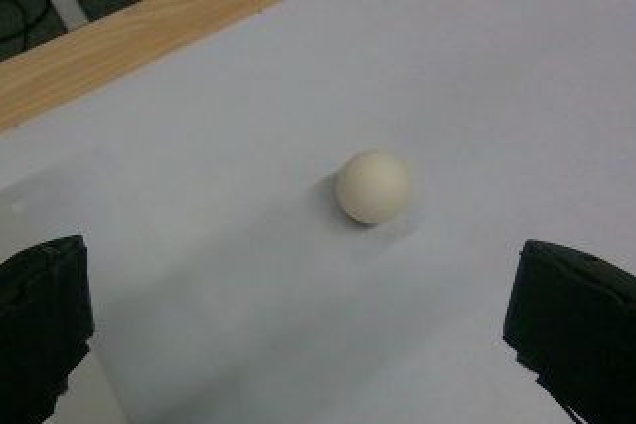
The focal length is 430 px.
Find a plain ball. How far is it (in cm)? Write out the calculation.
Pixel: (374, 178)
Edge pixels: (336, 188), (410, 188)
Apparent span = 410 - 336 = 74 px
Physical span ≈ 3.8 cm
Depth = focal length × physical span / apparent span = 430 × 3.8 / 74 = 22.1 cm
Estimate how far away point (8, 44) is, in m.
1.28
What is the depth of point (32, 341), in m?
0.07
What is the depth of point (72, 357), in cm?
8.0
